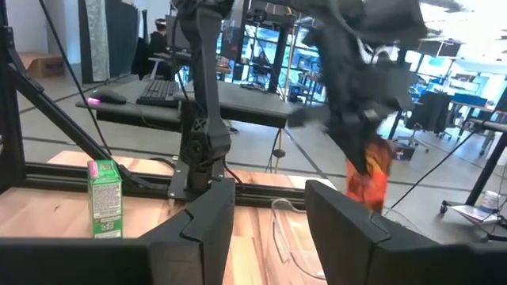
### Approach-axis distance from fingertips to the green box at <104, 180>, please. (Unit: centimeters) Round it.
23

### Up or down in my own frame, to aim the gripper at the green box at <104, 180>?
down

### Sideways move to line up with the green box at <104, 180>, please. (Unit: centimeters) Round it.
left by 22

